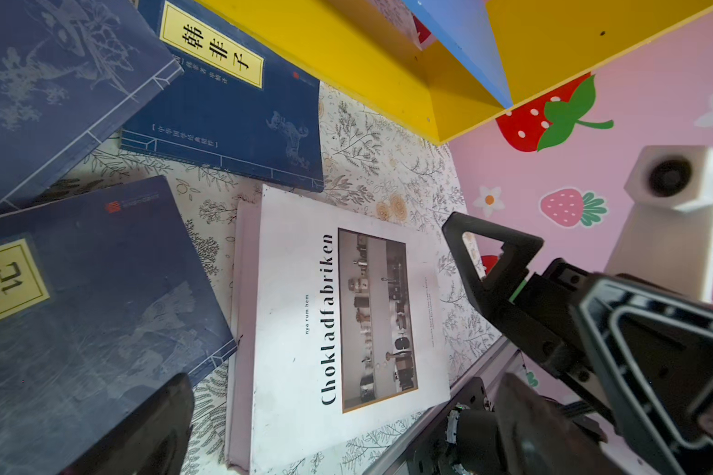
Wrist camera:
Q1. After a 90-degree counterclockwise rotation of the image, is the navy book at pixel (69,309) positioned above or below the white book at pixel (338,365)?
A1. below

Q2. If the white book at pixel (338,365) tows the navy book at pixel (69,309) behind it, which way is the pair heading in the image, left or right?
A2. right

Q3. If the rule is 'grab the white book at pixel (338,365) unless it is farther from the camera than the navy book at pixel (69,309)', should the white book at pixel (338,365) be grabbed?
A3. no

